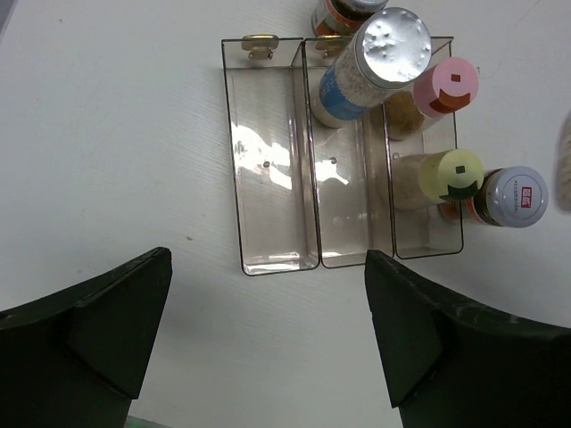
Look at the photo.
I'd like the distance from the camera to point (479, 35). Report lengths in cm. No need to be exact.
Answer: 43
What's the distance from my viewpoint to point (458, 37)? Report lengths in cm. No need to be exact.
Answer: 43
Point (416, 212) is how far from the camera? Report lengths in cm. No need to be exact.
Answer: 43
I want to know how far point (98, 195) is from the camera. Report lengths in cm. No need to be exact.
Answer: 37
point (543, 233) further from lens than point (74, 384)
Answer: yes
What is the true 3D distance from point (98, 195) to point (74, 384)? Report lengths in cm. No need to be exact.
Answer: 33
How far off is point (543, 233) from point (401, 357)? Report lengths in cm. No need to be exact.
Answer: 47
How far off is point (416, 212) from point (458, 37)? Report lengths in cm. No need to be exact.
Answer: 22
